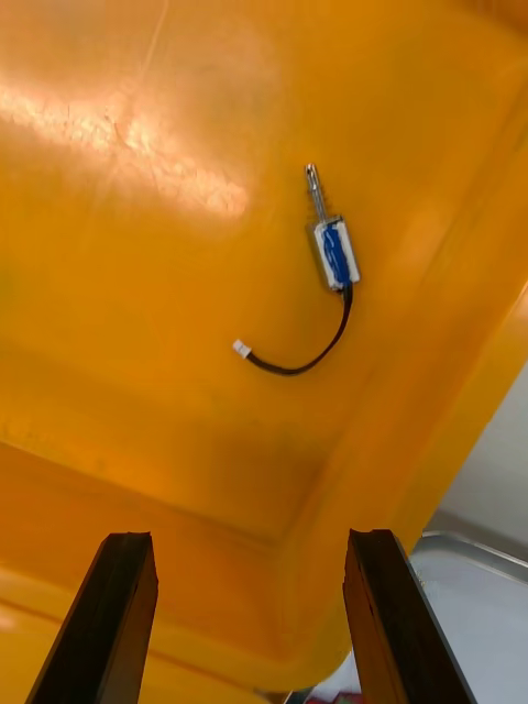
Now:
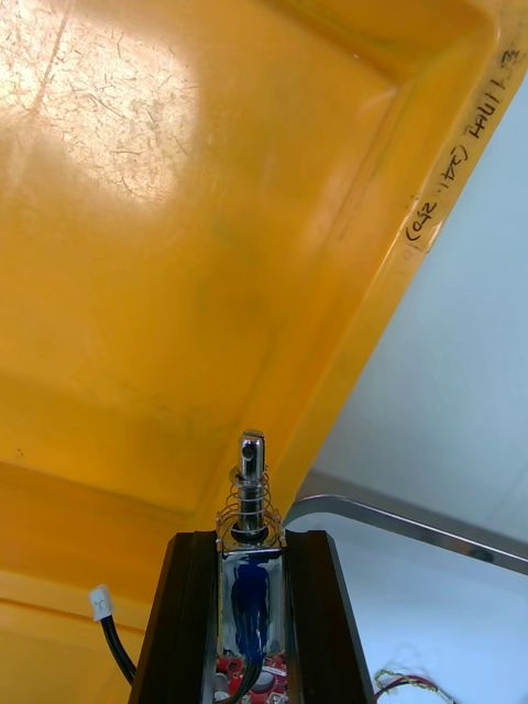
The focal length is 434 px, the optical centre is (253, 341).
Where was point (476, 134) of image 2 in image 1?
out of view
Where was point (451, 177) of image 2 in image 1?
out of view
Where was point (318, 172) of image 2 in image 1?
[441, 152]
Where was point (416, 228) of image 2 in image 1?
out of view
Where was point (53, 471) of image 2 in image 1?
[135, 486]
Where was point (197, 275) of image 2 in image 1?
[300, 272]
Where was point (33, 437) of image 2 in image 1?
[117, 447]
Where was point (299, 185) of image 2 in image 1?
[419, 168]
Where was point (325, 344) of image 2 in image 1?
[464, 347]
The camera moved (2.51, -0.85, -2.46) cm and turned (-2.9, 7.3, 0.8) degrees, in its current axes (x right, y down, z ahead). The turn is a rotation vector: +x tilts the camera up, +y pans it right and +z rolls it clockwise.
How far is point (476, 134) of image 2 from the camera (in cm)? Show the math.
In image 1: out of view, so can't triangulate
Estimated depth ≈ 16.1 cm
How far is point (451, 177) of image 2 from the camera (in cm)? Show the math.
In image 1: out of view, so can't triangulate
Estimated depth ≈ 16.4 cm
